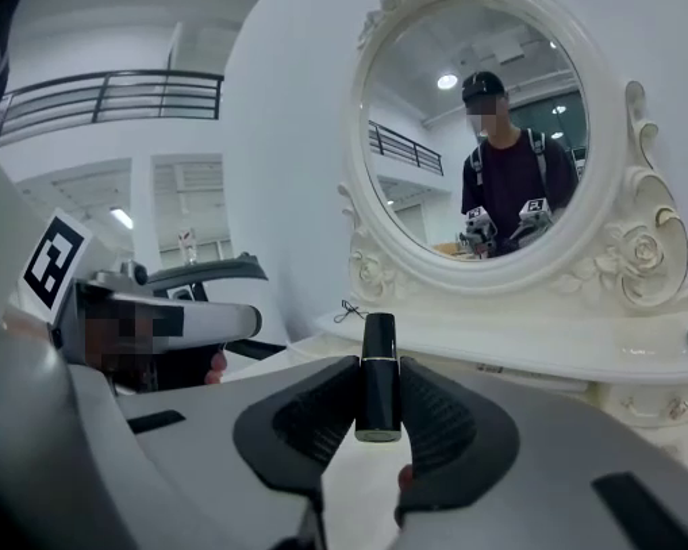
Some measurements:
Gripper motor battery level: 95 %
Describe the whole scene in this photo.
A gripper with dark fingers holds a small black tube in front of an ornate white dressing table with an oval mirror. The mirror reflects a person in a cap and dark shirt holding gripper devices. Another gripper device is at the left, and a white-walled room with a railed upper level is behind.
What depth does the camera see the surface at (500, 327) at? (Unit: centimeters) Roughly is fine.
Roughly 27 centimetres from the viewpoint.
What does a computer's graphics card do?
It processes and produces the images shown on the computer's screen.
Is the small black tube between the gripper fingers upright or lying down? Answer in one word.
Upright
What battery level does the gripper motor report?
95 %
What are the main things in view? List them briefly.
Mirror, white dressing table, black tube, grippers, railing, reflected person
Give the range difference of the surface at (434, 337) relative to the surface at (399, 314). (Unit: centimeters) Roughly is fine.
I'd say -14 centimetres.
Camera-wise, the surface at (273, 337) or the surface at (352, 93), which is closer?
The surface at (352, 93) is nearer.
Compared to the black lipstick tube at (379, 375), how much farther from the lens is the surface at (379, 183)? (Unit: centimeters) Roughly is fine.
I'd say 34 centimetres.
